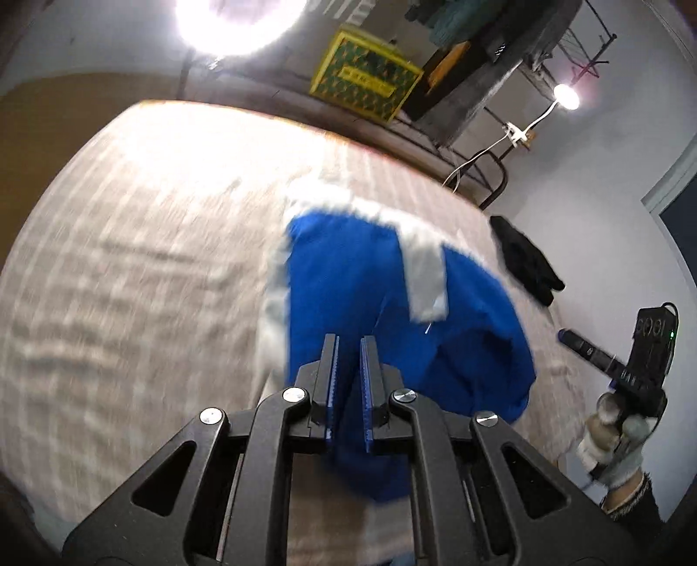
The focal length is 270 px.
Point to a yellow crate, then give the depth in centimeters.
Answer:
(366,81), 76.4 centimeters

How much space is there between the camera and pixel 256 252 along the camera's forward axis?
11.32 inches

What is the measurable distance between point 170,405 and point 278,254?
19.8cm

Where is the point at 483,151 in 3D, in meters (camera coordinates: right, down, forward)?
(0.746, -0.689, 1.221)

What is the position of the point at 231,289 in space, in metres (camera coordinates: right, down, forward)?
(-0.119, 0.013, 0.255)

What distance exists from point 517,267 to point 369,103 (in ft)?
2.509

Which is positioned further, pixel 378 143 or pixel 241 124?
pixel 378 143

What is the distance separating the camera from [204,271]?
25.4 cm

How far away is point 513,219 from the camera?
142.2cm

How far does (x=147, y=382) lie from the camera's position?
0.177m

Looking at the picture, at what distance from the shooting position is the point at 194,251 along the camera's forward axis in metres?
0.260

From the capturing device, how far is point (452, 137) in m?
0.839

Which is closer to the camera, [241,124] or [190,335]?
[190,335]

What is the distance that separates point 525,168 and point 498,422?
73.19 inches

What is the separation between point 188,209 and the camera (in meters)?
0.282

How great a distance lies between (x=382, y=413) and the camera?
0.074 meters

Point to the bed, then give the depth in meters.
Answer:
[131, 270], 0.217 meters

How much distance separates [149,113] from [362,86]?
0.722m

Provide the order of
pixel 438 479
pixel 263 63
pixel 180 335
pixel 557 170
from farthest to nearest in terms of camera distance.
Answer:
pixel 557 170, pixel 263 63, pixel 180 335, pixel 438 479
